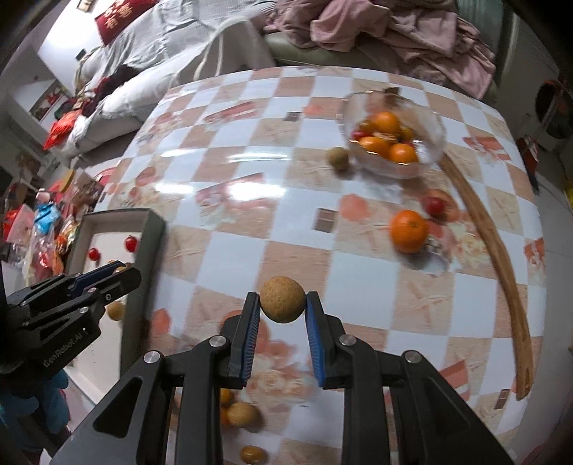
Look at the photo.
**Question:** Compute the depth of the tan rough-skinned round fruit seen at (282, 299) in camera coordinates. Answer in cm. Just the number.
**Answer:** 10.7

**Question:** How far off is the spot at pixel (254, 391) from whoever took this picture, in cm? Just the number.
**Answer:** 17.2

**Question:** Which sits further from the lens, the spot at pixel (399, 209) or the spot at pixel (103, 305)?
**Answer:** spot at pixel (399, 209)

